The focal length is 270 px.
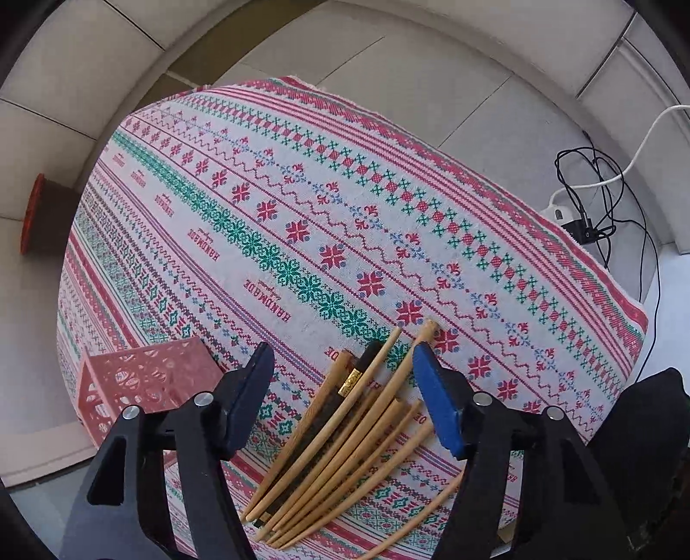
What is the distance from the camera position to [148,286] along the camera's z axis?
197 mm

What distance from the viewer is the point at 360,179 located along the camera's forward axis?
0.163m

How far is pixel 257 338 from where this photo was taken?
17.3 cm

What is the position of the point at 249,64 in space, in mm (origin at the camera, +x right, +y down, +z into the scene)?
(-257, -585, 503)

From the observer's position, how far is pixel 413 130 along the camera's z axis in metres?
0.419

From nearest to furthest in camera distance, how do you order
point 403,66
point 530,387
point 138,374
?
point 138,374 < point 530,387 < point 403,66

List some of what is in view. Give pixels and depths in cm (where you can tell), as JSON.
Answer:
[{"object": "patterned tablecloth", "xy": [328, 224], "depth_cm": 16.6}, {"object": "red-brown bin", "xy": [39, 216]}, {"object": "pink perforated holder", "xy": [147, 388], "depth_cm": 10.0}]

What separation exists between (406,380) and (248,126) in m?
0.226

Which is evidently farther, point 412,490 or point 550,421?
point 412,490

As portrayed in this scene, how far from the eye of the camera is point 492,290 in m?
0.145

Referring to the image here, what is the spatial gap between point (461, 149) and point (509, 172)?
10.0 centimetres

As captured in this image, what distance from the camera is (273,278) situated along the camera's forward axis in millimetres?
172

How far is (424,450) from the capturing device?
14.8cm

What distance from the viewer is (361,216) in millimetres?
162

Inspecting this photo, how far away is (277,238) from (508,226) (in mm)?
151

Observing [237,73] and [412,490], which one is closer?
[412,490]

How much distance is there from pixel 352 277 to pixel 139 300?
206 millimetres

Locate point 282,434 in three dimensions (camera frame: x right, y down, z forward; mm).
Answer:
(-45, 110, 167)
